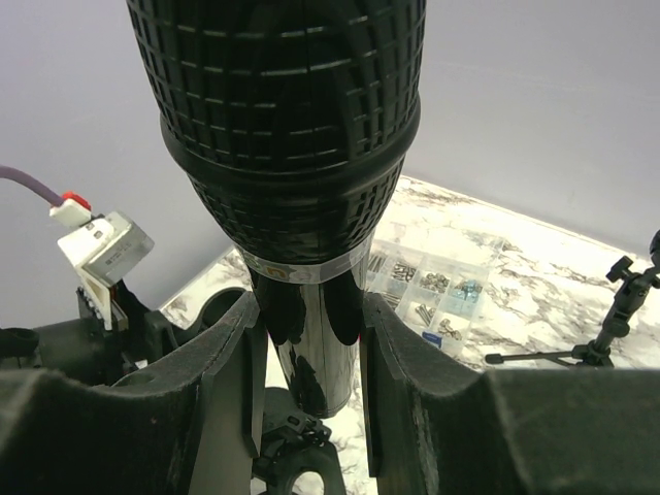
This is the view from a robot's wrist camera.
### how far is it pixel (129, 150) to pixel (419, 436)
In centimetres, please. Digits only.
64.4

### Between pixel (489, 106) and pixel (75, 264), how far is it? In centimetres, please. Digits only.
59.4

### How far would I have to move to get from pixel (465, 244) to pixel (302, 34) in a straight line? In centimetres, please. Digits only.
66.8

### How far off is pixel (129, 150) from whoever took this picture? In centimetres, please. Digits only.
59.5

